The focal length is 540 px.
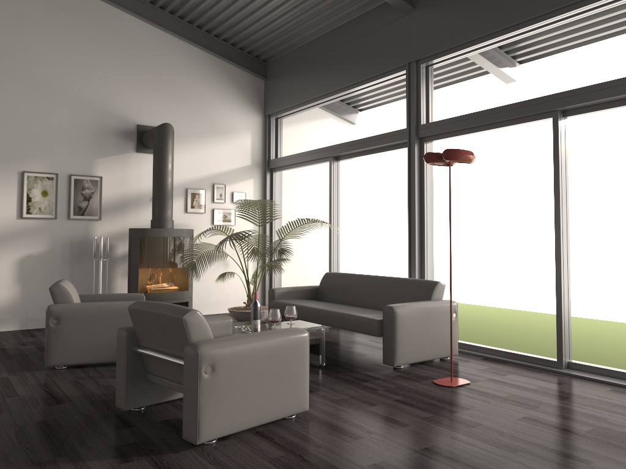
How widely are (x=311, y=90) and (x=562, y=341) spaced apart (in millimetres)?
4622

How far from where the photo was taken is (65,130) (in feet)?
22.7

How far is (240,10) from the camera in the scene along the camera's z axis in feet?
23.8

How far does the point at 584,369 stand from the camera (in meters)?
4.47

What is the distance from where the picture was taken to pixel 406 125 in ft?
19.9

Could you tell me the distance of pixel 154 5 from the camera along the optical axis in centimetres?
759

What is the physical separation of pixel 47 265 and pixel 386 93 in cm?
556

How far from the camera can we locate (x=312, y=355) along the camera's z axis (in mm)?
4841

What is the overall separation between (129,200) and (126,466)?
520cm

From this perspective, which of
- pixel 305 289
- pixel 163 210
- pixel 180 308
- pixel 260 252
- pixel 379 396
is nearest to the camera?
pixel 180 308

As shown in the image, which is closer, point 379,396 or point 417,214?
point 379,396

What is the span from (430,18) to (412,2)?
385mm

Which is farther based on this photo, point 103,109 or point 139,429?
point 103,109

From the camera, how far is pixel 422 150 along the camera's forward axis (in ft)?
19.4

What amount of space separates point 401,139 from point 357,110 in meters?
3.67

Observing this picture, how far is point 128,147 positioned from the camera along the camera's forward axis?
7363 mm

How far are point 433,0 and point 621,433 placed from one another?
443 centimetres

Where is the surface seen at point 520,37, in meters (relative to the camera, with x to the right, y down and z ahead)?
(1.96, -1.67, 5.12)

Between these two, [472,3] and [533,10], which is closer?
[533,10]

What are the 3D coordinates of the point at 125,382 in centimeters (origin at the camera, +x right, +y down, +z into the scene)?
(-117, 105, 337)

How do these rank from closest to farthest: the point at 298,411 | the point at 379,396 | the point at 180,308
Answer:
the point at 180,308 < the point at 298,411 < the point at 379,396

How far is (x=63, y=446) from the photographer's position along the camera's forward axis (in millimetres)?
2854

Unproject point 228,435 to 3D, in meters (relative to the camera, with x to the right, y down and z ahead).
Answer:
(-0.46, 1.20, 2.94)
